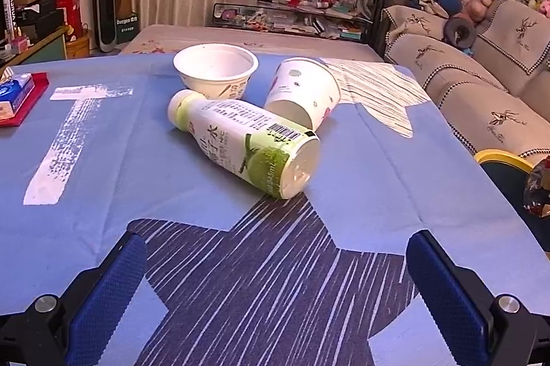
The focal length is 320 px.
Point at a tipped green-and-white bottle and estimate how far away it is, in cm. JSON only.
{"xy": [247, 144], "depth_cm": 24.3}
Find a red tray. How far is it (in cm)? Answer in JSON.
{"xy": [32, 98], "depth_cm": 32.6}
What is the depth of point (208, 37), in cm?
213.6
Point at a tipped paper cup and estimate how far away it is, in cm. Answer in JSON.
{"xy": [302, 92], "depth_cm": 30.1}
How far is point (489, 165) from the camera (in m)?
0.450
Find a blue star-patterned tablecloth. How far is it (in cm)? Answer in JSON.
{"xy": [67, 201], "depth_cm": 22.4}
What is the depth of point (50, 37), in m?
1.535
